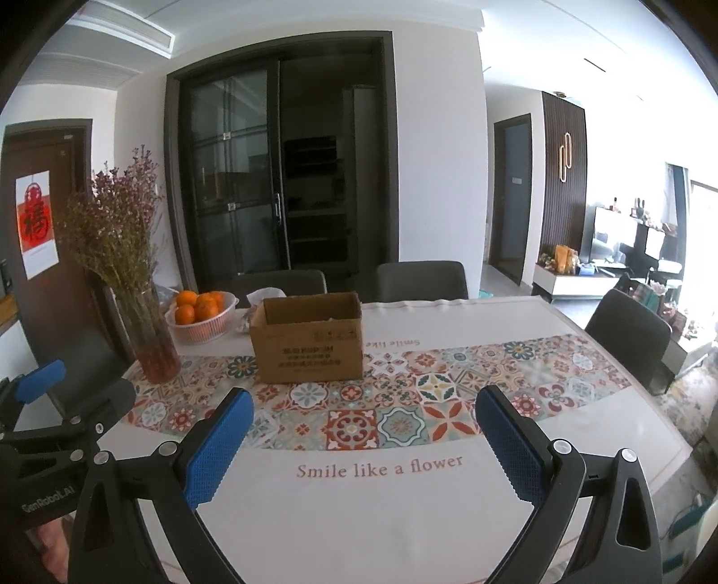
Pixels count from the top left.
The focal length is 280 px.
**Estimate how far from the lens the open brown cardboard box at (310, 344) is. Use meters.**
0.557 m

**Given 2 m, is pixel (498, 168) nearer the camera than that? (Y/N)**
N

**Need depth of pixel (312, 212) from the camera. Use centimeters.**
191.5 cm

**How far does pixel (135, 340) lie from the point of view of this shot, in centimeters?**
51.5 cm

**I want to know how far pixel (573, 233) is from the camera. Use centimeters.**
241.7 cm

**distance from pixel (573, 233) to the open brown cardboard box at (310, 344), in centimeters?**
327.7 cm

